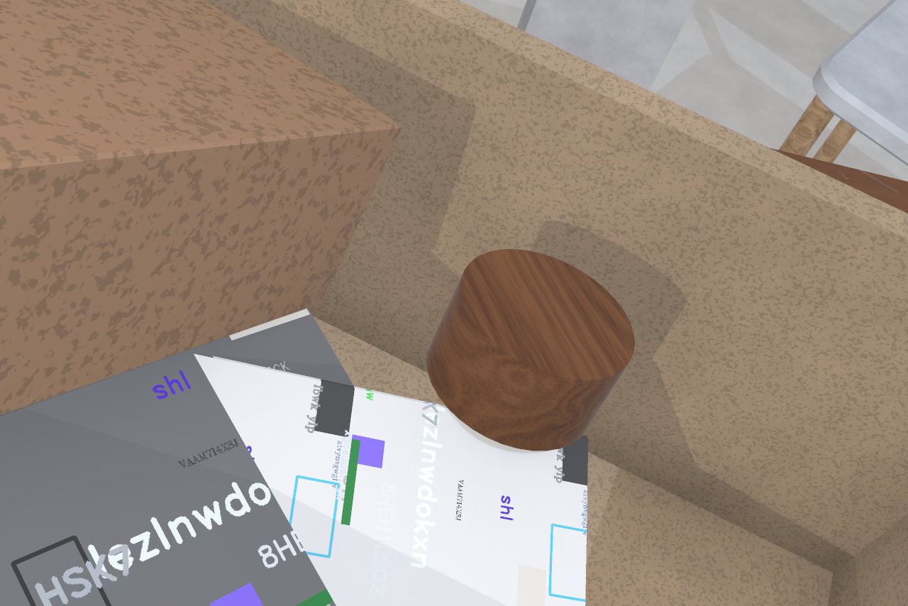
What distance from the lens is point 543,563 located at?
301mm

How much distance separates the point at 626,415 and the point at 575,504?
0.127 metres

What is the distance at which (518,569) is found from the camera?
0.298 meters

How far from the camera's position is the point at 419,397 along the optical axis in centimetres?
45.4

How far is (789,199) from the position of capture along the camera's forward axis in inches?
13.22

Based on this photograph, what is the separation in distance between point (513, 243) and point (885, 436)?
0.486 feet

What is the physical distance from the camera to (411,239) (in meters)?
0.411

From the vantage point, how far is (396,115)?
37.1cm

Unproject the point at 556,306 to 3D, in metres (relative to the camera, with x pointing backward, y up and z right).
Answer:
(-0.315, -0.001, 0.029)

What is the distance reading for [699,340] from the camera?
39.1 centimetres

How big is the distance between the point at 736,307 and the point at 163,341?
0.657ft

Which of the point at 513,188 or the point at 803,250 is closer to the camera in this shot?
the point at 803,250

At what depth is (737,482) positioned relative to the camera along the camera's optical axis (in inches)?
17.21

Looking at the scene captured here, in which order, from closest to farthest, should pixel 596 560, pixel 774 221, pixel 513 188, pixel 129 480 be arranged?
pixel 129 480, pixel 774 221, pixel 513 188, pixel 596 560

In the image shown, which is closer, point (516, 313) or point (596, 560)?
point (516, 313)

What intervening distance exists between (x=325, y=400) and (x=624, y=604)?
0.180 meters

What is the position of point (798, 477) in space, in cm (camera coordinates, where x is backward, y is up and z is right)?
(-42.2, -6.7, 13.2)
